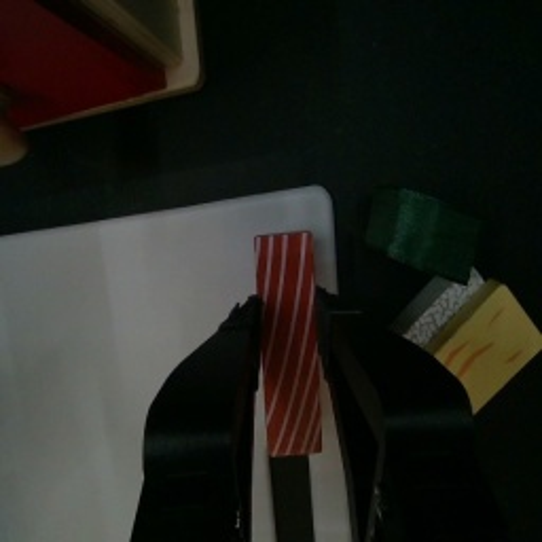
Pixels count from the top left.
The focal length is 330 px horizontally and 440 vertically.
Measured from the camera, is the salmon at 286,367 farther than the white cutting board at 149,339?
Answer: No.
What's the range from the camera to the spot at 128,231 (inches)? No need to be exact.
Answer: 6 inches.
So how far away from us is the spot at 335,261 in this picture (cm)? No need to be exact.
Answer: 15 centimetres.
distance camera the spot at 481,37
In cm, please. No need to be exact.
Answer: 13 centimetres.
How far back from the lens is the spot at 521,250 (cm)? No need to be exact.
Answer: 14 centimetres.
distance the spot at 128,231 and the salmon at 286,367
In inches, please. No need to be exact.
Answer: 4 inches.
